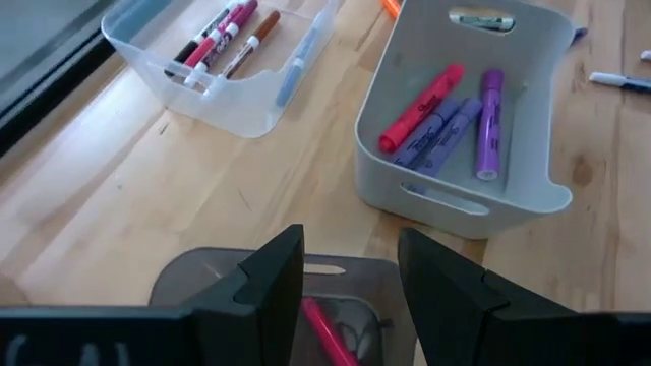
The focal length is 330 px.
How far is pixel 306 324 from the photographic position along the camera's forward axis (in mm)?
235

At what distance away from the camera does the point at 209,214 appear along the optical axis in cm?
27.3

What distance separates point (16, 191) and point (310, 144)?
0.253m

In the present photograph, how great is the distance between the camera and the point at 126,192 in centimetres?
27.9

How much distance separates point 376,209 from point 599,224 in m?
0.191

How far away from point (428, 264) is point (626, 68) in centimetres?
44.1

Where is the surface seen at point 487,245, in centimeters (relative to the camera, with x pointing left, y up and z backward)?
(-13.0, -4.8, -26.7)

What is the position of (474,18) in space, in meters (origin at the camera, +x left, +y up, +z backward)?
(-0.140, 0.160, -0.312)

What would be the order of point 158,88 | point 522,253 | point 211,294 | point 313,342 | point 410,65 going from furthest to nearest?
point 410,65, point 158,88, point 522,253, point 313,342, point 211,294

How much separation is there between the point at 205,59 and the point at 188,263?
234mm

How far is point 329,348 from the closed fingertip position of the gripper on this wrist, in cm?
14.4

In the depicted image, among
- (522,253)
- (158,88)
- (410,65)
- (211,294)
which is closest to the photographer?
(211,294)

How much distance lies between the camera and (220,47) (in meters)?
0.340

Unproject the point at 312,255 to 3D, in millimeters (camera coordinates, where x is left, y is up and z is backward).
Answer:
(8, -37, -178)

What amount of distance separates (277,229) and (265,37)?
222 millimetres

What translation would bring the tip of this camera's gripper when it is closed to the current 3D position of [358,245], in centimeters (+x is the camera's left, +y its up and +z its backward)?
(-1.5, -2.8, -15.5)

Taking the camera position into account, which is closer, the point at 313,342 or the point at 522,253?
the point at 313,342

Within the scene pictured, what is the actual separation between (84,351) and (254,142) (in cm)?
27.9

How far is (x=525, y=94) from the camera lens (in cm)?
31.2

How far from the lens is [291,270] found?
0.080 m

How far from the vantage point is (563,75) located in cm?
35.5

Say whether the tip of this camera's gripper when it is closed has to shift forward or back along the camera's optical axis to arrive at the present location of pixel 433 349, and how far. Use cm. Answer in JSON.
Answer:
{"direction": "back", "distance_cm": 2.8}

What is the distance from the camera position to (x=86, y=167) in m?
0.289

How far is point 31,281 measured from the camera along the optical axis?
24.5 cm

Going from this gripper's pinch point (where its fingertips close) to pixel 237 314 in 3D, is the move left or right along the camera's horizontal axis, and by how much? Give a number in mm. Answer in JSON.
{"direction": "left", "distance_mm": 23}

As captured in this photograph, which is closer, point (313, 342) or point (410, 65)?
point (313, 342)

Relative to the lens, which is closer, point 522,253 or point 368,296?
point 368,296
